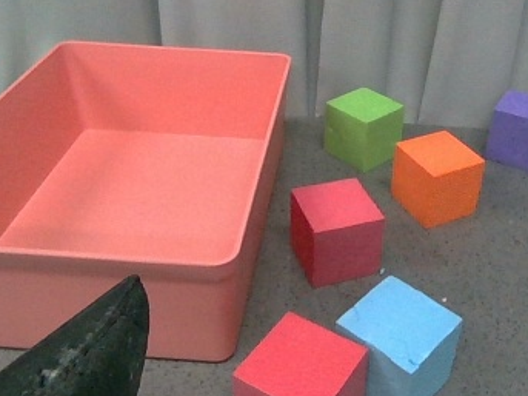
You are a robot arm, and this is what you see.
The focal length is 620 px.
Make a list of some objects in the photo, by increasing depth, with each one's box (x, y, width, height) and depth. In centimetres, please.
pink cube: [291, 179, 94, 108]; 47.4 cm
orange cube: [391, 131, 94, 97]; 54.4 cm
green cube: [325, 88, 78, 83]; 62.3 cm

